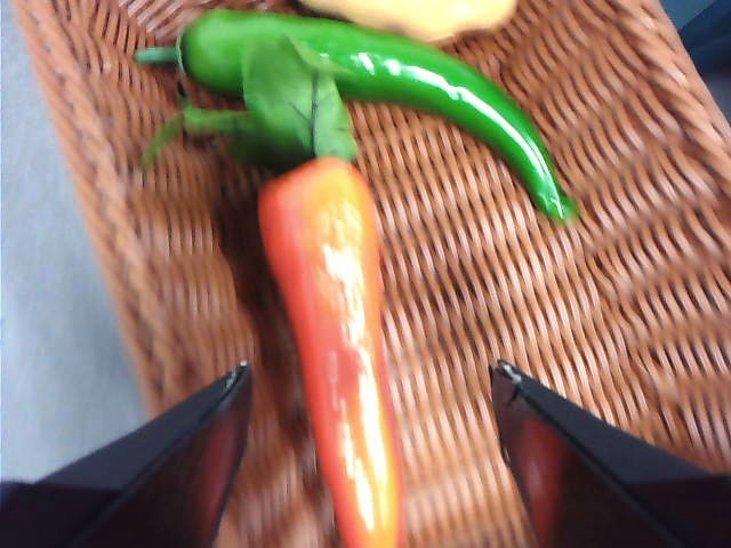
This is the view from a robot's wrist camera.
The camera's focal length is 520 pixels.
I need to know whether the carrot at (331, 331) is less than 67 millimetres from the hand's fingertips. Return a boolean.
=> True
